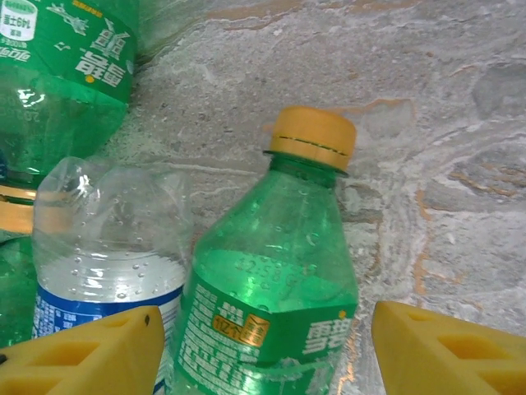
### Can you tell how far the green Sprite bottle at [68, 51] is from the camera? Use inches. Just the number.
4.6

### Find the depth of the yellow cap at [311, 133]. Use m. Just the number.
0.104

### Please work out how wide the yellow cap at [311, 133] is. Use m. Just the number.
0.017

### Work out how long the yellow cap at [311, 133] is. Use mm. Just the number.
28

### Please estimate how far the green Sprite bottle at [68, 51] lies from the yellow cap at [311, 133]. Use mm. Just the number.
95

